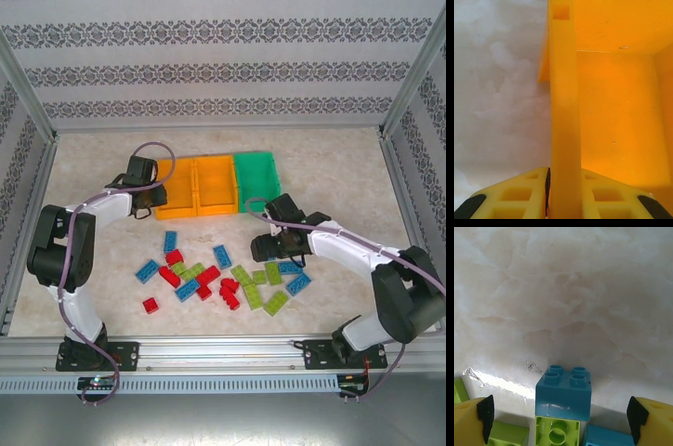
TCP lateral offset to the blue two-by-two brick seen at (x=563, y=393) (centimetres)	right: 0.2
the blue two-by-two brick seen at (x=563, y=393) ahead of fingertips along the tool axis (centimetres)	0.9
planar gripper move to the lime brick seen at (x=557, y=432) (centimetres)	left: 0.2, down: 4.9
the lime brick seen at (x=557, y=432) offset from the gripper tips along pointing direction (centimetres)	2.1
